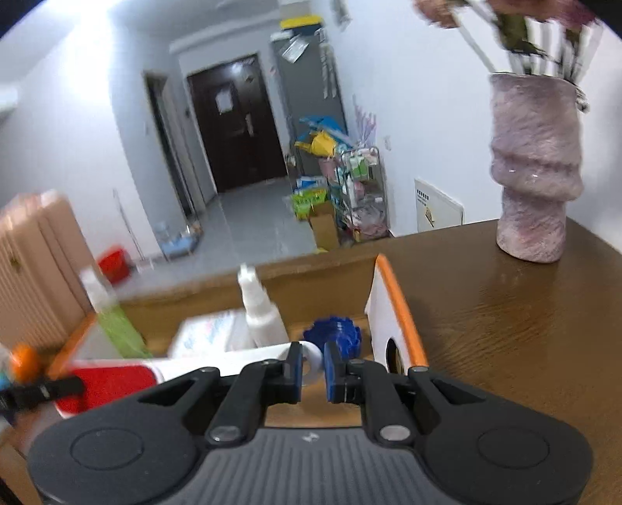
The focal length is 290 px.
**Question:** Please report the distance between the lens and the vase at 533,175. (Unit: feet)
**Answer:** 0.8

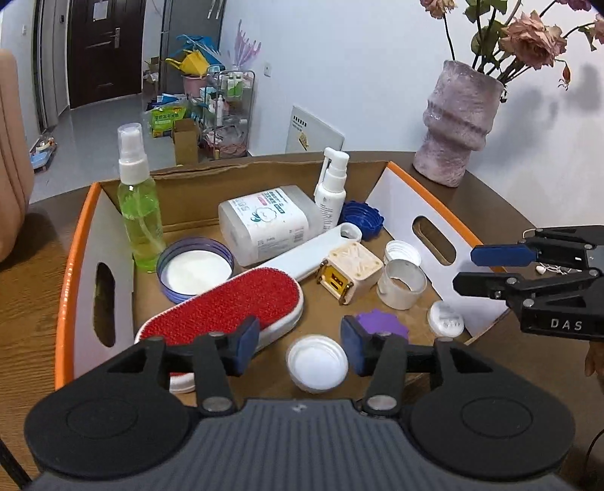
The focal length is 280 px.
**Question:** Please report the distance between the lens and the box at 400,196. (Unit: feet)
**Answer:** 1.0

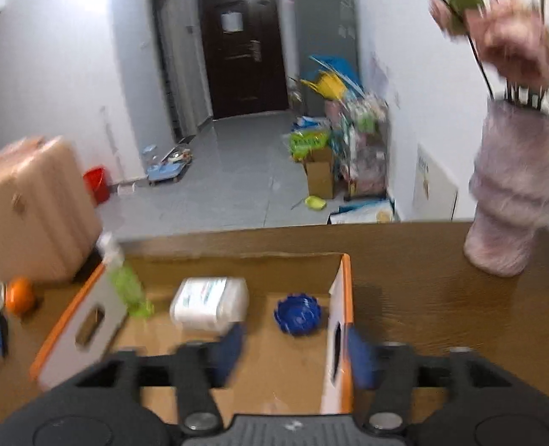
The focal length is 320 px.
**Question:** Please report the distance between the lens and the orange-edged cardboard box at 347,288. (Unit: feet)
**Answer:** 1.0

